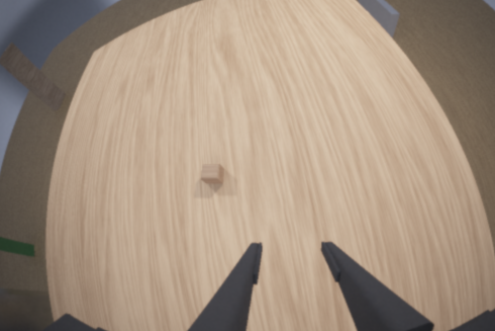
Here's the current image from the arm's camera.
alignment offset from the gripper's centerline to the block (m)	0.083 left and 0.034 up
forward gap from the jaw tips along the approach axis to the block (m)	0.121
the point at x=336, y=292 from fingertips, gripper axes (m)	0.057 right, 0.091 down and 0.074 forward
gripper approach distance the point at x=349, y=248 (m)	0.092
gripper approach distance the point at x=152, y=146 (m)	0.171
